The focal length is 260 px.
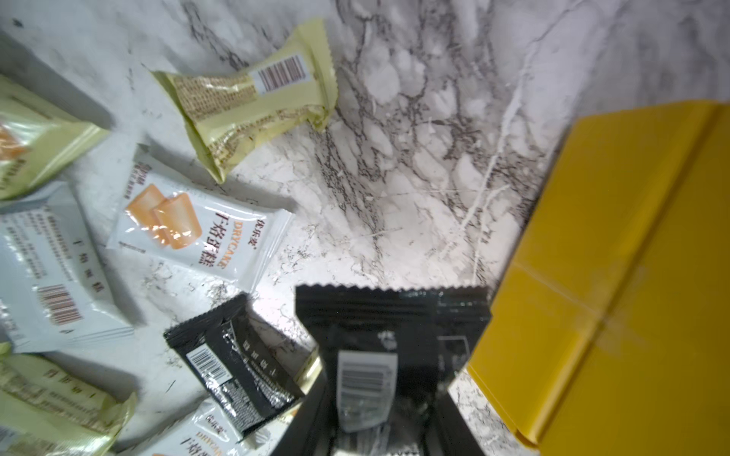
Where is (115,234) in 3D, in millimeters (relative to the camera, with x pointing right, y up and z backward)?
(-131, -1, -129)

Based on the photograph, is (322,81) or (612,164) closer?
(322,81)

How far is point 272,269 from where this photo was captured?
6.58 inches

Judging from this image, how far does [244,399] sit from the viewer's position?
16.0cm

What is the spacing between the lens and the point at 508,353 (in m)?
0.183

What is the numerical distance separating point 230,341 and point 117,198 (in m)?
0.096

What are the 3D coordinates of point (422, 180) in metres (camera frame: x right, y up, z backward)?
(0.034, 0.033, -0.177)

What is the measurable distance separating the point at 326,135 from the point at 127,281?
141 mm

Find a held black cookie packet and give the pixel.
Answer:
(391, 335)

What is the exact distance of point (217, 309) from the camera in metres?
0.163

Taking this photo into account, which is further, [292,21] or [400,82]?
[400,82]

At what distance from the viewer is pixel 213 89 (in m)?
0.121

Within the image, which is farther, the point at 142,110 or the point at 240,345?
the point at 240,345

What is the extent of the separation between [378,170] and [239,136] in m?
0.081

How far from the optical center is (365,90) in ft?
0.504

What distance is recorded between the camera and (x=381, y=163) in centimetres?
16.7

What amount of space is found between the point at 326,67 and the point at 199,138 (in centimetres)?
7.0

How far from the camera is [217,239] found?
0.141 metres
